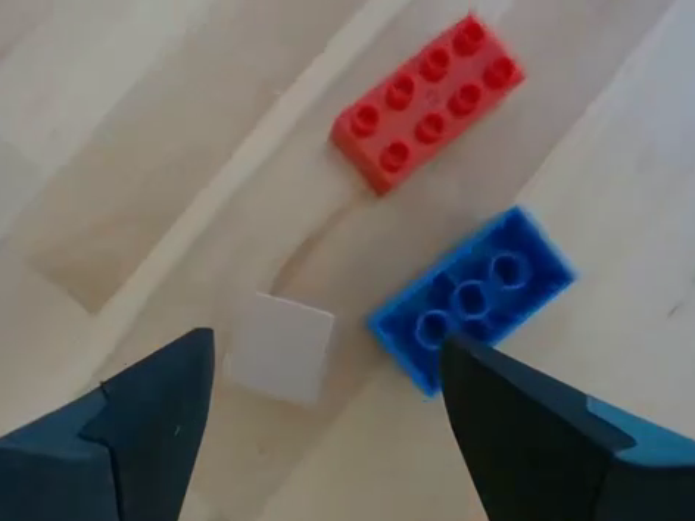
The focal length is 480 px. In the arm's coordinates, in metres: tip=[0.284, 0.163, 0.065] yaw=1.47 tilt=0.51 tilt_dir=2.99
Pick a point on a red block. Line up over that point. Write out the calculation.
Red block: pixel (461, 74)
Where the gripper would land: (309, 351)
Error right in the image ≈ 0.054 m
Error up in the image ≈ 0.095 m
Image right, in the arm's axes = (cos(yaw), sin(yaw)) = (cos(1.47), sin(1.47)) = (0.101, 0.995)
Image up, in the arm's axes = (-sin(yaw), cos(yaw)) = (-0.995, 0.101)
Move = error right × image right + error up × image up = 0.054 × (0.101, 0.995) + 0.095 × (-0.995, 0.101) = (-0.089, 0.063) m
Goal = tip + move = (0.284, 0.163) + (-0.089, 0.063) = (0.195, 0.226) m
Length of the move = √((-0.089)² + 0.063²) = 0.109 m
Already lined up (within 0.02 m)? 0.109 ≥ 0.02, so no
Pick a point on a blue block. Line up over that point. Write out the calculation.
Blue block: pixel (491, 284)
Where the gripper would land: (309, 351)
Error right in the image ≈ 0.062 m
Error up in the image ≈ 0.022 m
Image right, in the arm's axes = (cos(yaw), sin(yaw)) = (cos(1.47), sin(1.47)) = (0.101, 0.995)
Image up, in the arm's axes = (-sin(yaw), cos(yaw)) = (-0.995, 0.101)
Move = error right × image right + error up × image up = 0.062 × (0.101, 0.995) + 0.022 × (-0.995, 0.101) = (-0.016, 0.064) m
Goal = tip + move = (0.284, 0.163) + (-0.016, 0.064) = (0.268, 0.227) m
Length of the move = √((-0.016)² + 0.064²) = 0.066 m
Already lined up (within 0.02 m)? 0.066 ≥ 0.02, so no
